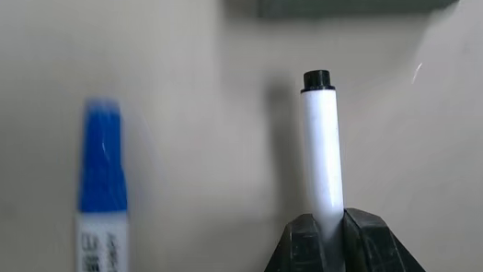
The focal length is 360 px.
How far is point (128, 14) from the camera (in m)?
0.105
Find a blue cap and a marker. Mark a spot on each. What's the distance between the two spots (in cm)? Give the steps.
Blue cap: pixel (102, 186), depth ~ 10.5 cm
Marker: pixel (102, 220), depth ~ 10.6 cm
Difference in the image plane ~ 1.0 cm
Depth difference = 10.6 - 10.5 = 0.1 cm
Total distance = sqrt(difference in the image plane**2 + depth difference**2) = sqrt(1.0**2 + 0.1**2) = 1.0 cm
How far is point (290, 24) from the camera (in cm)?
10.9
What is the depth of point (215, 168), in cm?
10.9
